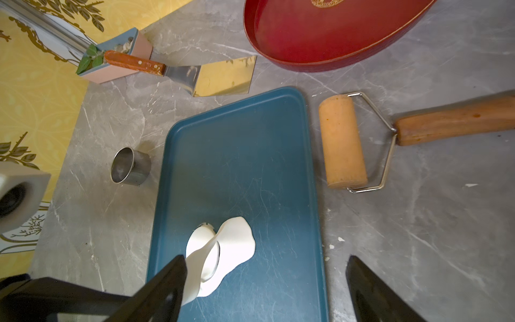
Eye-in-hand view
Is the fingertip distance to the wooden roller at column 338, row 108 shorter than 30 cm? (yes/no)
Yes
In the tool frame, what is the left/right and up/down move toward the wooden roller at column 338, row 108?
8.2 cm to the right, then 4.8 cm up
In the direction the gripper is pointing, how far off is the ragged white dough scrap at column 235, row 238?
11.3 cm
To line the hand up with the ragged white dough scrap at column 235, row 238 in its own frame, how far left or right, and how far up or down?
3.9 cm to the left, then 10.8 cm down
